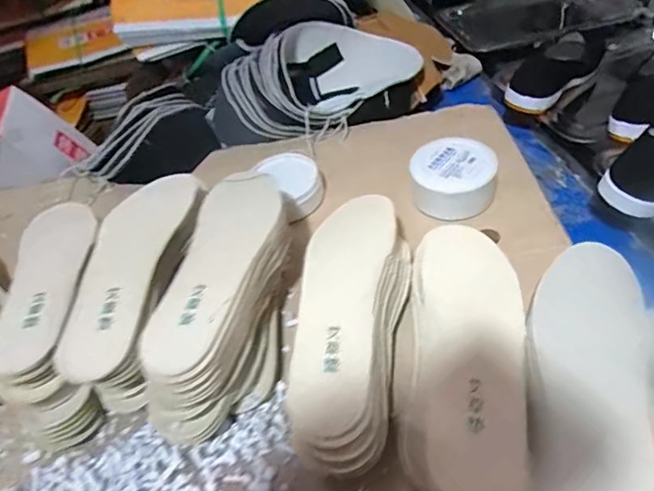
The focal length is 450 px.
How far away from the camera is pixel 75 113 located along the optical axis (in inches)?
49.65

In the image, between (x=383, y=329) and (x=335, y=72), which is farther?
(x=335, y=72)

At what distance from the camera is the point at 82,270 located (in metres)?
0.452

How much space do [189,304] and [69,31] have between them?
1.074m

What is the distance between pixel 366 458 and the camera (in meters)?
0.335

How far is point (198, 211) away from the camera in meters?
0.480

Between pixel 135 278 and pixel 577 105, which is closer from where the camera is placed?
pixel 135 278

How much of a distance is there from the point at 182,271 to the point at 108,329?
0.262 feet

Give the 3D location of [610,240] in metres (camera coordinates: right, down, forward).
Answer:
(0.370, -0.006, 0.579)

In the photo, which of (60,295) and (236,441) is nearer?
(236,441)

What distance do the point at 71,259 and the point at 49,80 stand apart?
36.97 inches

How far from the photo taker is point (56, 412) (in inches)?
16.41

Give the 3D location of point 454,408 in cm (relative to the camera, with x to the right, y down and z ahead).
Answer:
(9.7, 12.4, 33.6)

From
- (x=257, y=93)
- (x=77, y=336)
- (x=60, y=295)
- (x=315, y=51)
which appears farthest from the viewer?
(x=315, y=51)

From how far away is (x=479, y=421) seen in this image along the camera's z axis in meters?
0.331

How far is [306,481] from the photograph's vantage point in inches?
15.07

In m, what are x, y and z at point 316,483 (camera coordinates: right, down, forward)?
(-0.009, 0.203, 0.379)

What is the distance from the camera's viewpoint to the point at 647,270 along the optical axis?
1.792 feet

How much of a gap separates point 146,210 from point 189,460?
0.249 m

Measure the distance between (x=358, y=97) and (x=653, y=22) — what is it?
0.666 meters

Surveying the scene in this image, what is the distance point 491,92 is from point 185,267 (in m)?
0.690

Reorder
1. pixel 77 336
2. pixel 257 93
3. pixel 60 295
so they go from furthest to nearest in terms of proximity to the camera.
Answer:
pixel 257 93 > pixel 60 295 > pixel 77 336

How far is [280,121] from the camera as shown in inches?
27.33
